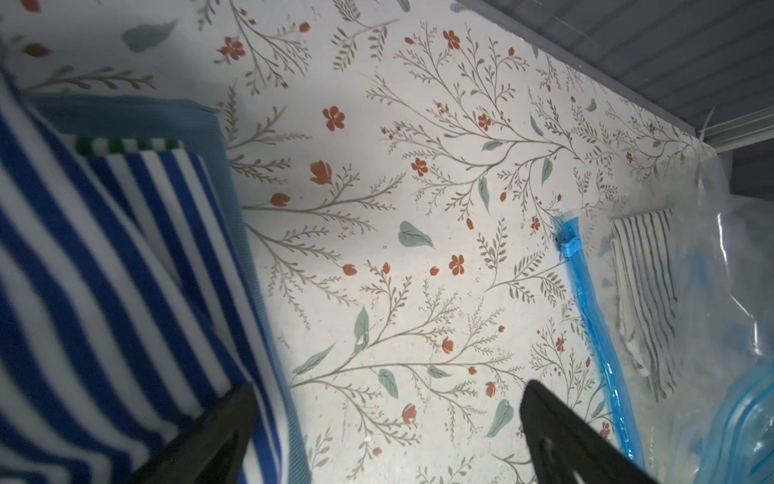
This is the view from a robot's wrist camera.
### How far in front of the end effector tip, along its axis, is the green-and-white striped garment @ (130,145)?
approx. 1.9 inches

### To grab the green-and-white striped garment, do I steer left or right?
left

